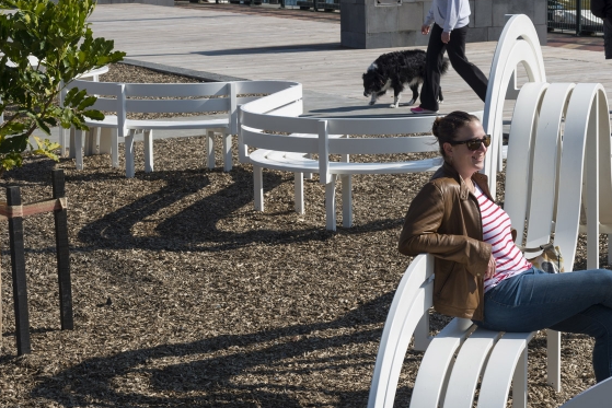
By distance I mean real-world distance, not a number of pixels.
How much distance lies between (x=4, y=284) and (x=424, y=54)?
273 inches

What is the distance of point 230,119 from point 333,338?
432cm

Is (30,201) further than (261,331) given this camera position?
Yes

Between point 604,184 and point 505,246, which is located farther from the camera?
point 604,184

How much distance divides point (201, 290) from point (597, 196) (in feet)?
8.09

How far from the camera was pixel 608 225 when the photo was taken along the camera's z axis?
264 inches

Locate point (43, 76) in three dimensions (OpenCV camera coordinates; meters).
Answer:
(-1.22, -0.60, 6.37)

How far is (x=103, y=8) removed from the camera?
1251 inches

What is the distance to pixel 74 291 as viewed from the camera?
7660 mm

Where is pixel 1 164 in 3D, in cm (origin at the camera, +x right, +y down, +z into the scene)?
(-145, -19, 657)

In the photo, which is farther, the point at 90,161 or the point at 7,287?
the point at 90,161

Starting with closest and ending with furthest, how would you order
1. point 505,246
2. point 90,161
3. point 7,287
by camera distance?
point 505,246 < point 7,287 < point 90,161

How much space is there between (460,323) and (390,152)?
3633 mm

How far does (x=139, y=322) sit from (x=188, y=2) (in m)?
28.5

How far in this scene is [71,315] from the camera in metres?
6.92

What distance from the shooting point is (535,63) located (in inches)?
286

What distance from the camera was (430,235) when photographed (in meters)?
5.07

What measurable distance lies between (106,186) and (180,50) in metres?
10.7

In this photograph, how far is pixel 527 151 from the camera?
594cm

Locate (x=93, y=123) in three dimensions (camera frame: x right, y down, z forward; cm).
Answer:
(-176, -67, 1138)

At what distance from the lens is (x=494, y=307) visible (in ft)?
16.8

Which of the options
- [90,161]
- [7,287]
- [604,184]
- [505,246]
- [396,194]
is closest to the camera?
[505,246]

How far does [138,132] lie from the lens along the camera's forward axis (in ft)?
38.9
